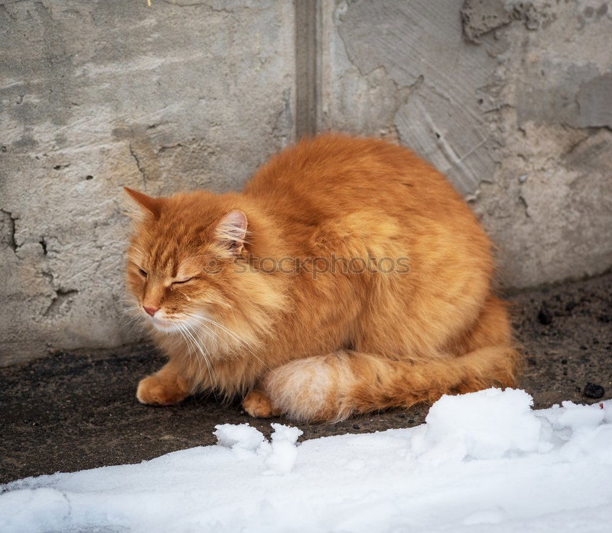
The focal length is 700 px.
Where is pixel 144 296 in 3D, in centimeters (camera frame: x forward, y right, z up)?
(289, -67, -13)

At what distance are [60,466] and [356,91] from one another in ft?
7.48

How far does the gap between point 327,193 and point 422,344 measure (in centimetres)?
82

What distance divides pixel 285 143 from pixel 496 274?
1440 mm

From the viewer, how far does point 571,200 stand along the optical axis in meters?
4.15

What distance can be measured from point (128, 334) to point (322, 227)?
130 centimetres

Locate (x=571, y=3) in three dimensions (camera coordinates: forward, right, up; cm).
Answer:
(373, 142, 141)

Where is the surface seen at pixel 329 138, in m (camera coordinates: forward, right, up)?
(3.42, 0.12, 0.63)

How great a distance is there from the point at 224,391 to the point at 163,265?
86 centimetres

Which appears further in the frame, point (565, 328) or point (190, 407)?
point (565, 328)

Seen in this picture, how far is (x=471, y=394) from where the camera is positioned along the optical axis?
8.79ft

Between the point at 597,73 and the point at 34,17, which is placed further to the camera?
the point at 597,73

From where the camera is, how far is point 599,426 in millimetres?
2594

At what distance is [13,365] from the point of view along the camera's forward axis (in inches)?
137

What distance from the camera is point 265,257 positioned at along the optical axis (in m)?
2.91

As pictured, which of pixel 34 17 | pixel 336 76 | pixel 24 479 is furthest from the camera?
pixel 336 76

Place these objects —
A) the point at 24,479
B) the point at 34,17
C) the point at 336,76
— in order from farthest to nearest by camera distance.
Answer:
the point at 336,76 > the point at 34,17 > the point at 24,479

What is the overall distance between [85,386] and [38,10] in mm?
1738

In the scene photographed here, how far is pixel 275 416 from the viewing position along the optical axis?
3105 mm

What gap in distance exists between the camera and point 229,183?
11.9 ft

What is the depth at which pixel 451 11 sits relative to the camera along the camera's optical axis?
3.61 meters

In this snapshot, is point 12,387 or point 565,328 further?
point 565,328

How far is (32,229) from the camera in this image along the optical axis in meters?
3.32
